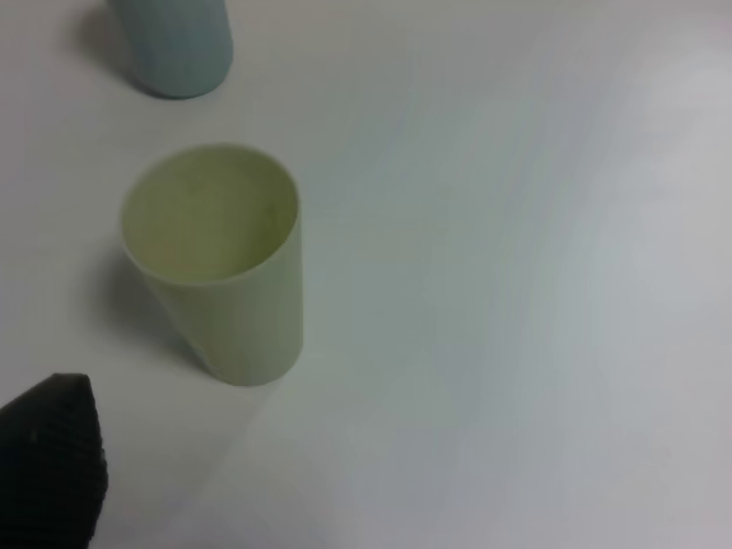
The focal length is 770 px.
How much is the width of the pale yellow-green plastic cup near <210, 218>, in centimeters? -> Just about 6.7 cm.
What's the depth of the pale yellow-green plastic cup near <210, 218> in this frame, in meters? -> About 0.367 m.
